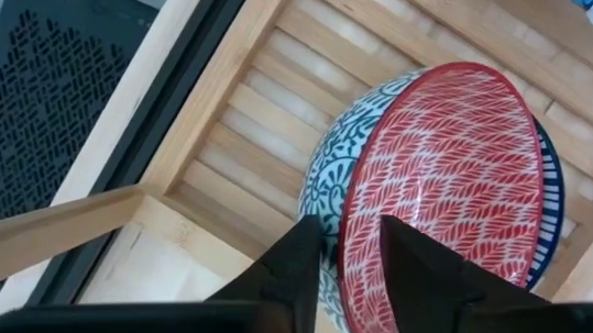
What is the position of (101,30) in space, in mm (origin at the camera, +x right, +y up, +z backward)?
(-272, 191, -515)

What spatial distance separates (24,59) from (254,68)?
1.612 feet

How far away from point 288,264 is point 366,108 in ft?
0.204

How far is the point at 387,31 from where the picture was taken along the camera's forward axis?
206 millimetres

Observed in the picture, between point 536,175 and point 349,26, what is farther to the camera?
point 349,26

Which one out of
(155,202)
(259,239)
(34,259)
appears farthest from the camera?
(259,239)

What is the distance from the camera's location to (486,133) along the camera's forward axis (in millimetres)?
132

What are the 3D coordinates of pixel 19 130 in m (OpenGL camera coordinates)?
(-0.398, 0.052, -0.532)

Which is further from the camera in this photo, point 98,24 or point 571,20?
point 98,24

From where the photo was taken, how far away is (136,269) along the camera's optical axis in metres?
0.229

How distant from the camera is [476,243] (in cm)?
13.6

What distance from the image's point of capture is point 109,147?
0.661ft

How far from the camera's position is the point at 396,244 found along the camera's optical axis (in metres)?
0.086

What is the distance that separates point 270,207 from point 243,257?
0.036 m

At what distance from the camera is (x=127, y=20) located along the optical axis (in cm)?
50.8

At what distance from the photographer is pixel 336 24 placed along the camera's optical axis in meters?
0.208

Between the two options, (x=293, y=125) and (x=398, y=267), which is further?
(x=293, y=125)

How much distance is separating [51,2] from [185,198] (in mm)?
484

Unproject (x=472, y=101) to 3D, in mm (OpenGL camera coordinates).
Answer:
(65, 24, -127)

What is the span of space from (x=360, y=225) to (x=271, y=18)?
13.0 cm

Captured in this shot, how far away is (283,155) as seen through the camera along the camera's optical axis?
0.703 feet

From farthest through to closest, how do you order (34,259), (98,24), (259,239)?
(98,24), (259,239), (34,259)

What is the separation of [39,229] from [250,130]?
114 mm
